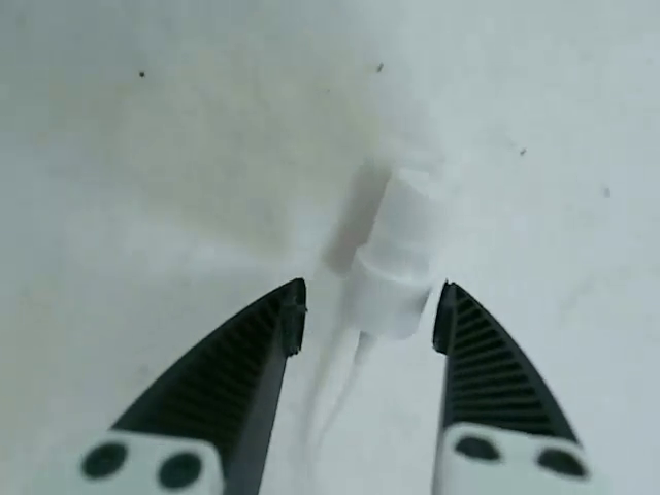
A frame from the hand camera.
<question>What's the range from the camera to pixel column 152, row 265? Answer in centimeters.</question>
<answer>13.2 centimeters</answer>
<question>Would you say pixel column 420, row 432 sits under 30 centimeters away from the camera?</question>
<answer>yes</answer>
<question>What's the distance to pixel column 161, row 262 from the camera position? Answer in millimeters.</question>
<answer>131 millimeters</answer>
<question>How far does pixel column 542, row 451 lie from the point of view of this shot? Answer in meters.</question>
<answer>0.074 meters</answer>
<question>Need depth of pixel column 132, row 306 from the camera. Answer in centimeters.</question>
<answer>13.8 centimeters</answer>
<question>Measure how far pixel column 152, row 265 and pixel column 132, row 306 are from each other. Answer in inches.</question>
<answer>0.6 inches</answer>
